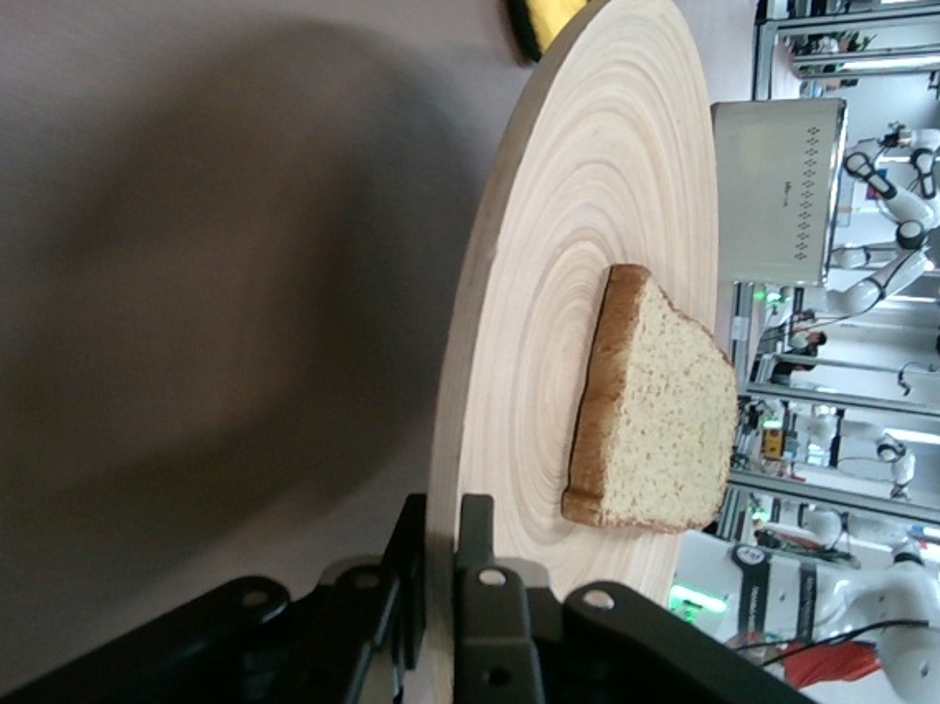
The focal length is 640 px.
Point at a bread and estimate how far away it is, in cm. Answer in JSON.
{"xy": [658, 405], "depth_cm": 30.0}
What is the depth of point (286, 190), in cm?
20.7
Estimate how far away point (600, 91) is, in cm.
21.8
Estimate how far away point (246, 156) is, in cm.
19.2
